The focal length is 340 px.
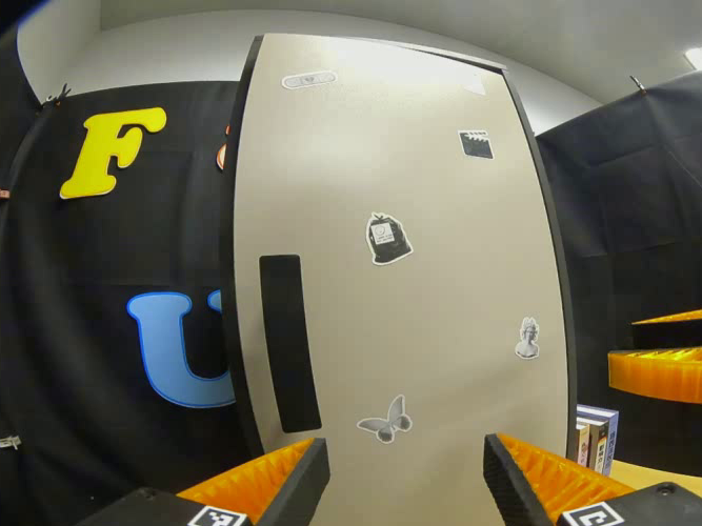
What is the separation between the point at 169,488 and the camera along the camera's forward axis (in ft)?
1.87

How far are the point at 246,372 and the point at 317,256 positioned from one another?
5.36 inches

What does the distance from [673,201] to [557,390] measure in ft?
3.31

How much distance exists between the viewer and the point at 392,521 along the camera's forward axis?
25.8cm

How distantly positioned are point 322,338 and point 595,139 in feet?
4.55

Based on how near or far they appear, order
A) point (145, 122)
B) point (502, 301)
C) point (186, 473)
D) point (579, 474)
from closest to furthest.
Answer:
point (579, 474) < point (502, 301) < point (186, 473) < point (145, 122)

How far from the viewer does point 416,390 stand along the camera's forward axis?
296mm

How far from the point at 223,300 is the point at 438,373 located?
21.8cm

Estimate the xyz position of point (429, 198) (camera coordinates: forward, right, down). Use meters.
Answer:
(0.342, 0.082, -0.078)

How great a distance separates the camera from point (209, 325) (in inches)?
27.54

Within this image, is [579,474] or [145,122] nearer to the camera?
[579,474]

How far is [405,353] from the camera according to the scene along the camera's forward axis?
303 millimetres

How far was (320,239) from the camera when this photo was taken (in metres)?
0.31

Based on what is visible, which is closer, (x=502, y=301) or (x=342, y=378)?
(x=342, y=378)

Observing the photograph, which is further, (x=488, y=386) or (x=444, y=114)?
(x=444, y=114)

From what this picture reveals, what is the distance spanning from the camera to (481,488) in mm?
280

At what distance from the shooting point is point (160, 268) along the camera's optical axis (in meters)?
0.70

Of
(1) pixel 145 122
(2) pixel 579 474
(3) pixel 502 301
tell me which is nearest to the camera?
(2) pixel 579 474

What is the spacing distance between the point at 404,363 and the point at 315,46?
46.6 centimetres

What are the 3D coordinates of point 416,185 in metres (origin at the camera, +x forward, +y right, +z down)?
(0.343, 0.067, -0.094)

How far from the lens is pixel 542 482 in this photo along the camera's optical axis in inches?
3.10

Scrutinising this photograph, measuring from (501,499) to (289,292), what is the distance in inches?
9.68

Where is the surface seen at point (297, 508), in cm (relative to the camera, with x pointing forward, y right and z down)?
(9.2, -2.5, 10.1)
